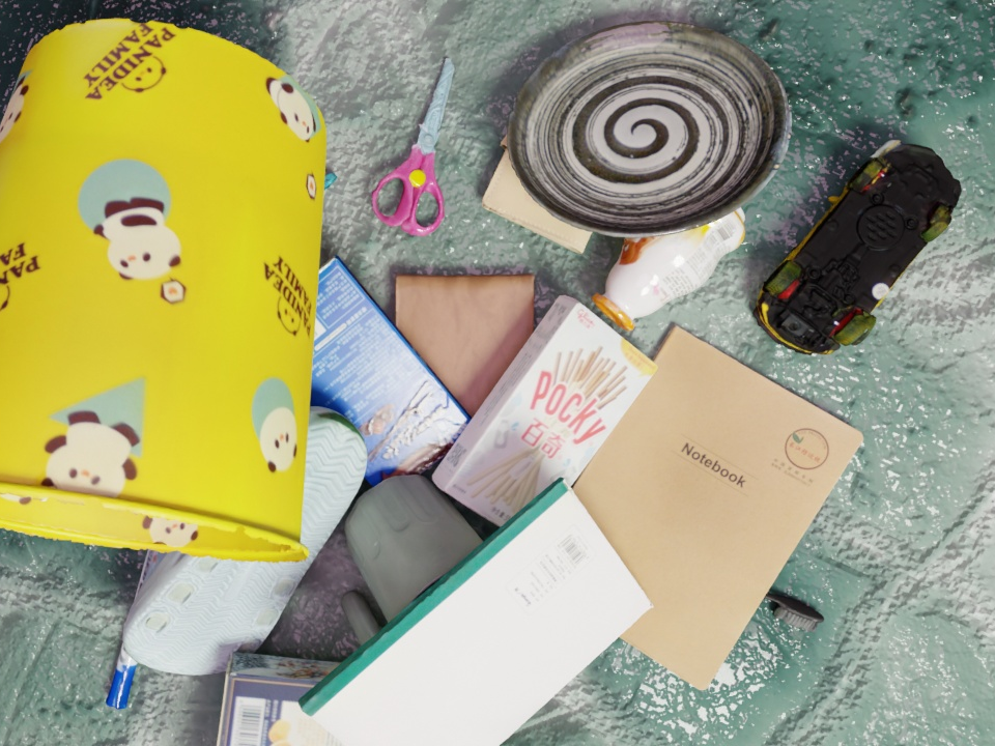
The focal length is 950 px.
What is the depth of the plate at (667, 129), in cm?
63.3
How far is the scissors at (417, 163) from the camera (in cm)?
69.7
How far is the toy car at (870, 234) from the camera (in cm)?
64.1
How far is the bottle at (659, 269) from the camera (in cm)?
64.8
